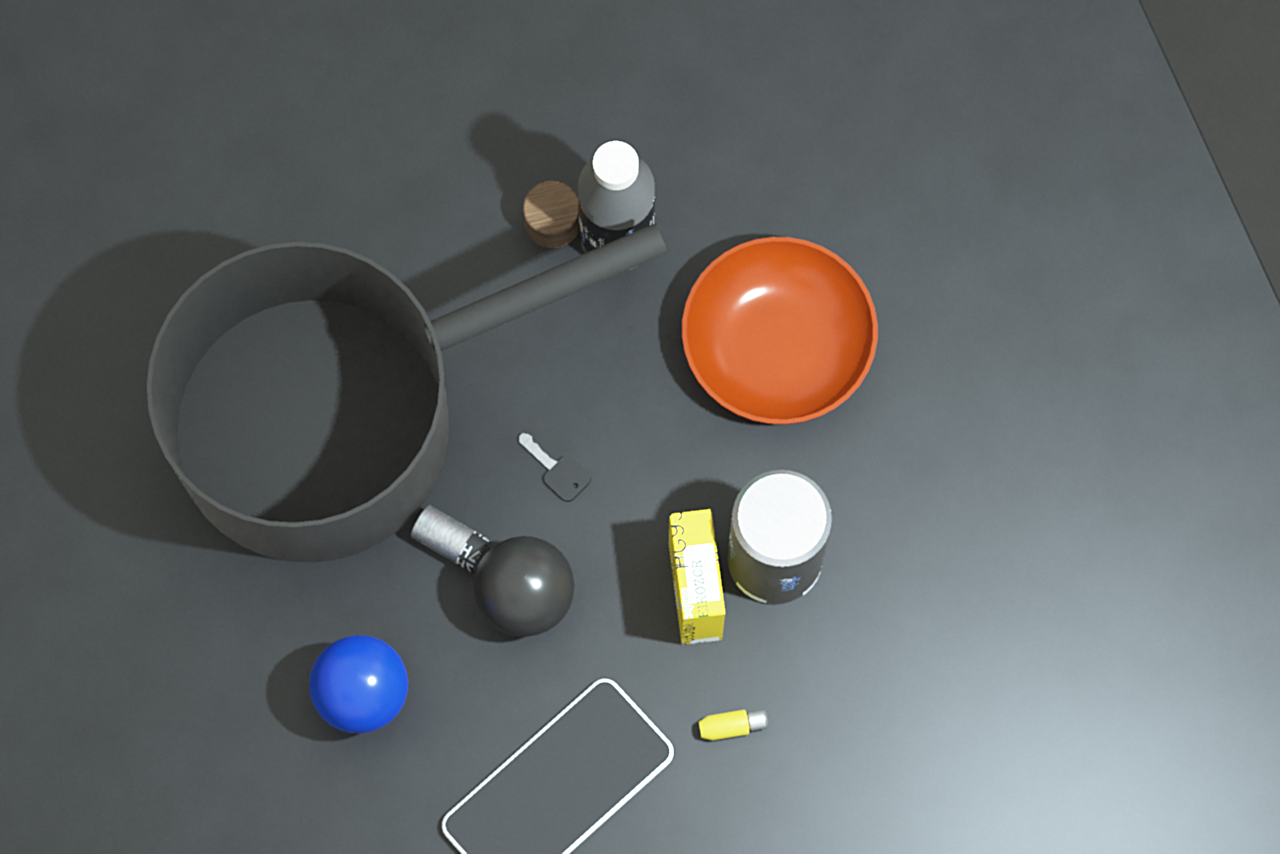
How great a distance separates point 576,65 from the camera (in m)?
2.42

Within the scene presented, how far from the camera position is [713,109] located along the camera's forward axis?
2.42 meters

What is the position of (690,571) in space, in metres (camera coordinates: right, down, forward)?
(0.034, 0.097, 2.236)

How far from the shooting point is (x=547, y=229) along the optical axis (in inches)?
92.83

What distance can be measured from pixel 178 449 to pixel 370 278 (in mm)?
188

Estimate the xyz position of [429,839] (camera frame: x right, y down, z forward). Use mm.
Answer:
(-144, 281, 2272)

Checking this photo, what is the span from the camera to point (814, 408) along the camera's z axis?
7.661 ft

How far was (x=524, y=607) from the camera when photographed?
2253mm

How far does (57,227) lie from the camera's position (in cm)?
239.2

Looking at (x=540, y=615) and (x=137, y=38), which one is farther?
(x=137, y=38)

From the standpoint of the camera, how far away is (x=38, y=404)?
2356 millimetres

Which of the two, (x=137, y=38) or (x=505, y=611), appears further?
(x=137, y=38)

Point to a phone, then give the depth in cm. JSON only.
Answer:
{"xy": [563, 779], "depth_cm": 227.5}

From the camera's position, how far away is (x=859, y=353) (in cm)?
234.6

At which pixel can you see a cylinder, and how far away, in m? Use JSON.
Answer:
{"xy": [551, 214], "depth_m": 2.361}

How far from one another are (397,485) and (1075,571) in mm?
480

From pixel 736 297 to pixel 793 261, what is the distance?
48 millimetres

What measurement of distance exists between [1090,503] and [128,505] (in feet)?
2.21
